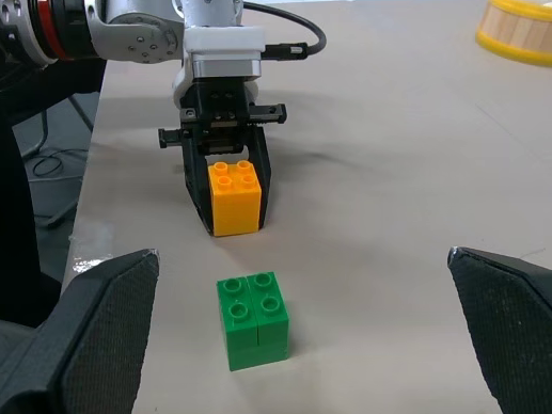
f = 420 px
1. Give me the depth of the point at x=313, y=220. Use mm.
299 millimetres from the camera.
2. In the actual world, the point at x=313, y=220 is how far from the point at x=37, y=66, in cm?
It comes to 24.0 centimetres.
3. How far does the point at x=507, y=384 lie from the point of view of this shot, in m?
0.080 metres from the camera.
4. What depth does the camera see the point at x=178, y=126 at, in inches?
Roughly 15.3 inches from the viewpoint.
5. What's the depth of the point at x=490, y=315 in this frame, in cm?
Depth: 8.5 centimetres.
